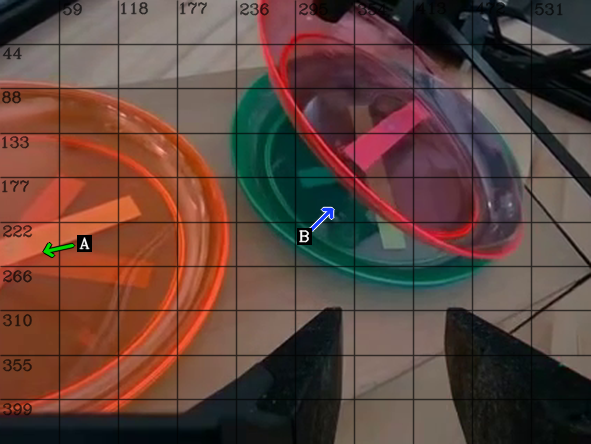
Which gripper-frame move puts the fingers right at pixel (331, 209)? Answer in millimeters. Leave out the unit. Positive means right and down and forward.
[-25, -1, 120]
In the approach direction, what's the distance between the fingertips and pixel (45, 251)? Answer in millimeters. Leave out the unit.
67
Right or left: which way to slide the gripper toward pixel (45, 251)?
left
